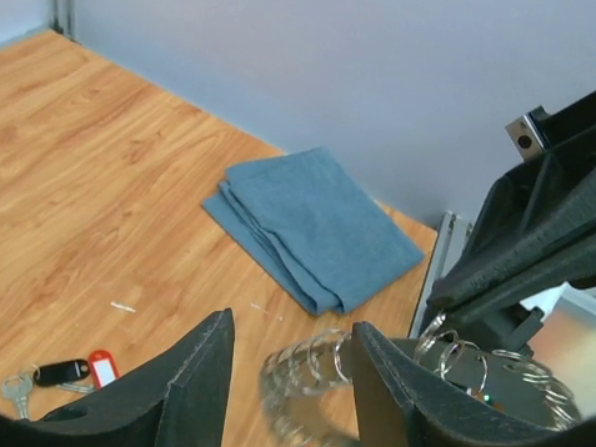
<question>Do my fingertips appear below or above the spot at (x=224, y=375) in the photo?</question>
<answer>above</answer>
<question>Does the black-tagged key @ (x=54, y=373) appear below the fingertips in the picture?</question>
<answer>yes</answer>
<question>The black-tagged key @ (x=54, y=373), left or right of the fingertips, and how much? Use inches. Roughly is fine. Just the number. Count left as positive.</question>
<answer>8</answer>
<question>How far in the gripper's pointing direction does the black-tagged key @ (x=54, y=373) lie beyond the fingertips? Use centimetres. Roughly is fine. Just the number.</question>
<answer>12</answer>
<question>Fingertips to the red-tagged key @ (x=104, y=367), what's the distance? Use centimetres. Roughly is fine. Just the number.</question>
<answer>36</answer>
